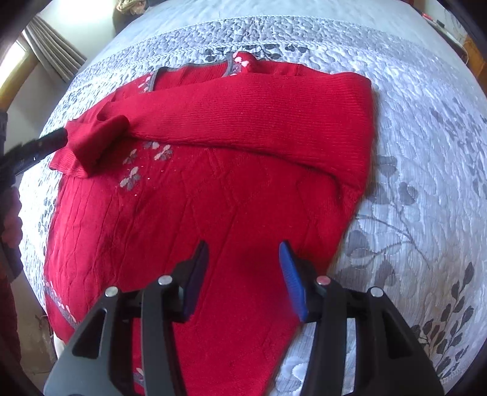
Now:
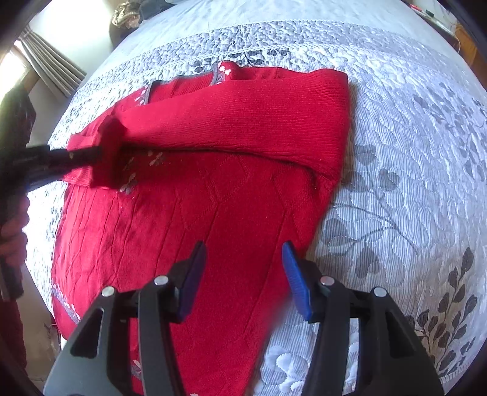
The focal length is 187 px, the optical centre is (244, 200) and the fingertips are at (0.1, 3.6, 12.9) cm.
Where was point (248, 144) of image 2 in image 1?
[269, 144]
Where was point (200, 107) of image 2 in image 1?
[213, 99]
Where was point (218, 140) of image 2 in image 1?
[236, 137]
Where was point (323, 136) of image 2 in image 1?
[347, 143]
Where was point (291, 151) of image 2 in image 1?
[315, 156]
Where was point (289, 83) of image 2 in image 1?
[311, 83]
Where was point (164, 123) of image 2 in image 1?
[171, 113]
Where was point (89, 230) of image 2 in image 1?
[85, 227]
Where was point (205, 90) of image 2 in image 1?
[219, 81]
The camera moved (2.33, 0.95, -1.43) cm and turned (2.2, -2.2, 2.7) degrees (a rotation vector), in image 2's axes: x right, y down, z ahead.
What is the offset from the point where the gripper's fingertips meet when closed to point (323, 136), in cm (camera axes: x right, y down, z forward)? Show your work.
In image 1: (347, 143)
Lens distortion: too large to triangulate
Depth by eye ≈ 15.2 cm
Right of the camera ≈ 7.2 cm
Down from the camera ≈ -5.8 cm
From the fingertips = (right, down, depth) − fingertips = (7.2, -5.8, 15.2) − (0.1, 3.6, 12.9) = (7.1, -9.4, 2.3) cm
Between the fingers? no
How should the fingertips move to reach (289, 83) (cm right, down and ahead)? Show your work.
In image 1: (311, 83)
Lens distortion: too large to triangulate
Depth by eye ≈ 18.9 cm
Right of the camera ≈ 5.4 cm
Down from the camera ≈ -14.0 cm
From the fingertips = (right, down, depth) − fingertips = (5.4, -14.0, 18.9) − (0.1, 3.6, 12.9) = (5.3, -17.6, 6.0) cm
Between the fingers? no
